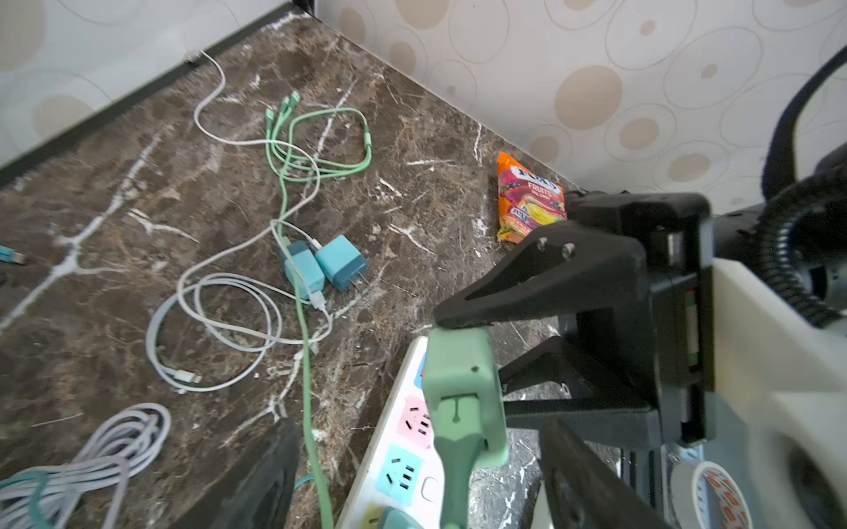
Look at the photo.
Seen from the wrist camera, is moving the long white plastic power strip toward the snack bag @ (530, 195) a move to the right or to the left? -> right
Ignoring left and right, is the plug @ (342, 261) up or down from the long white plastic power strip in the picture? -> up
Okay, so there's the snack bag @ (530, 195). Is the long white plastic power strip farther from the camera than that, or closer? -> closer
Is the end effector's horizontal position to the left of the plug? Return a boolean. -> false
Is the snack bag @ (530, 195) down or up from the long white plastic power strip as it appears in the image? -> up
